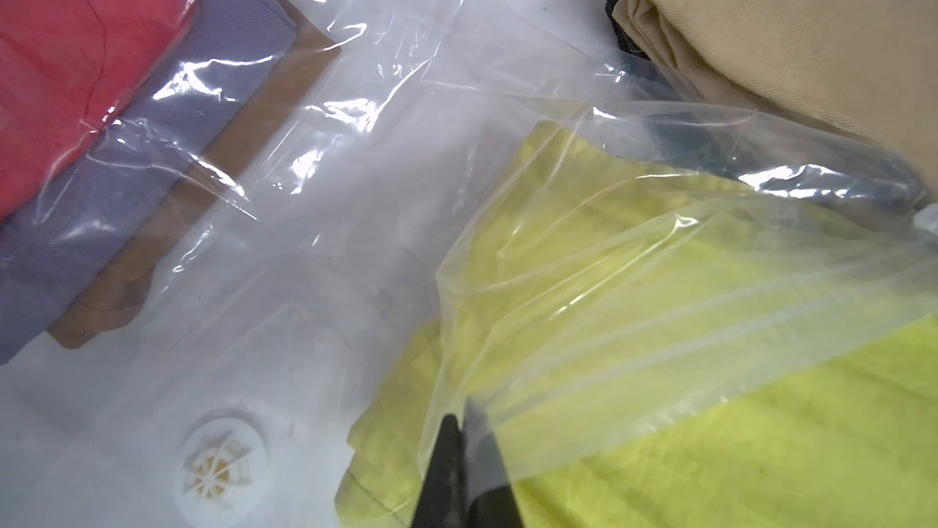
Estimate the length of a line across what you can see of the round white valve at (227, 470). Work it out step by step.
Real size ≈ 5.7 cm
Opposite edges: (172, 482), (268, 462)
Apparent size = √((268 − 172)² + (482 − 462)²) = 98 px
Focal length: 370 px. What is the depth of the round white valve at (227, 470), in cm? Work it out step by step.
Distance = focal length × real size / apparent size = 370 × 5.7 / 98 = 21.5 cm
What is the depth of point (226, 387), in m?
0.227
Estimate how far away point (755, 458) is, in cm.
11.8
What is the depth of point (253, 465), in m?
0.217
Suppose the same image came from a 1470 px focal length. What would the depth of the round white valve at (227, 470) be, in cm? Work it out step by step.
Distance = focal length × real size / apparent size = 1470 × 5.7 / 98 = 85.5 cm
